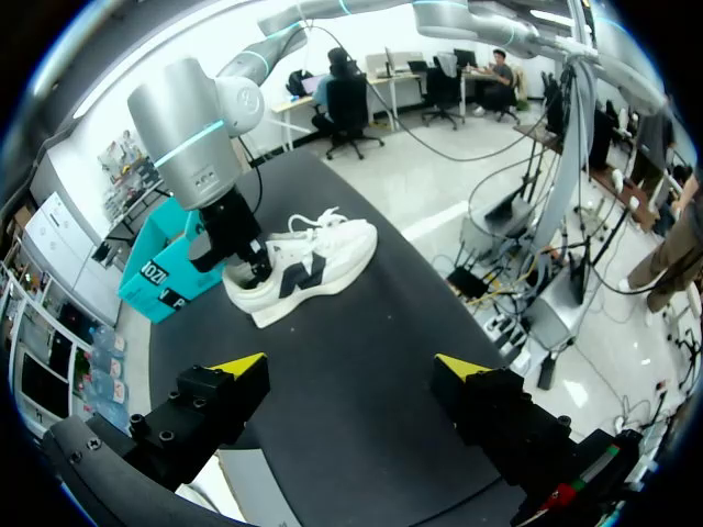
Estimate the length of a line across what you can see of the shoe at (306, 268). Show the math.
Real span ≈ 13.0 cm
Endpoints: (280, 234), (326, 294)
Span in pixels = sqrt((326 - 280)^2 + (294 - 234)^2) = 76 px
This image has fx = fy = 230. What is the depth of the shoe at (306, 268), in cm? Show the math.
Distance from the camera = focal length * real span / span in pixels = 230 * 13.0 / 76 = 39.3 cm
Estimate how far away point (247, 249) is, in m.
0.295
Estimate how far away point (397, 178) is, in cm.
196.3
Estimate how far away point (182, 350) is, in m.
0.398
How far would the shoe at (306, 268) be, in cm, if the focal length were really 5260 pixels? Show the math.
Distance from the camera = focal length * real span / span in pixels = 5260 * 13.0 / 76 = 899.7 cm
